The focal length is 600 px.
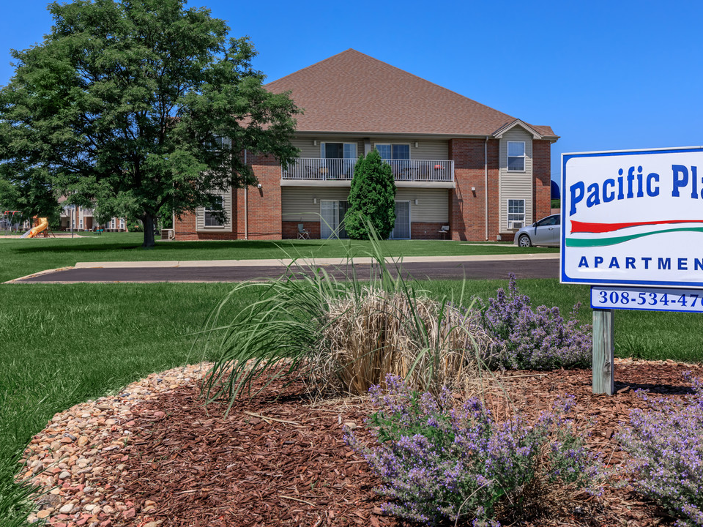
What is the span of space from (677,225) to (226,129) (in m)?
23.3

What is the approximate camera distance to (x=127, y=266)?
51.7ft

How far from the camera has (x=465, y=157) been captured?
109ft

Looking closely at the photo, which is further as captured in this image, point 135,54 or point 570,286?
point 135,54

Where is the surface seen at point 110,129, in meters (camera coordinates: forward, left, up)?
(25.48, 10.17, 5.65)

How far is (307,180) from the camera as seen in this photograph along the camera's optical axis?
32.0m

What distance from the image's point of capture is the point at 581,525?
90.8 inches

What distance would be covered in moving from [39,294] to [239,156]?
74.8ft

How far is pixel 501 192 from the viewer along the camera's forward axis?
110 feet

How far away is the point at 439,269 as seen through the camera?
13897 millimetres

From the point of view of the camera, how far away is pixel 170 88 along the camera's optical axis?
25835 millimetres

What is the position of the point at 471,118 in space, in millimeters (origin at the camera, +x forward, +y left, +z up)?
(34330, -6978, 8416)

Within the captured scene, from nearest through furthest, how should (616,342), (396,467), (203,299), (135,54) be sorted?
1. (396,467)
2. (616,342)
3. (203,299)
4. (135,54)

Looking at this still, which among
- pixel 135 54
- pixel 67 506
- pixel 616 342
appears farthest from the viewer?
pixel 135 54

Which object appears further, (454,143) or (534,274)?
(454,143)

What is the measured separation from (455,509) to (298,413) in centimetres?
141

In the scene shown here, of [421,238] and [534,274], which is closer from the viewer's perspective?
[534,274]

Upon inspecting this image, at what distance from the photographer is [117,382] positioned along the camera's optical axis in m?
4.65

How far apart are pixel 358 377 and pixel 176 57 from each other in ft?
84.2

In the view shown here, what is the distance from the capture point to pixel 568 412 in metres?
3.26

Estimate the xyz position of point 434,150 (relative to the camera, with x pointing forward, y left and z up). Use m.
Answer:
(33.89, -4.75, 6.46)

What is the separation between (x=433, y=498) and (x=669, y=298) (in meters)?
2.15

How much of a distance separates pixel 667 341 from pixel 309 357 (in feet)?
12.5
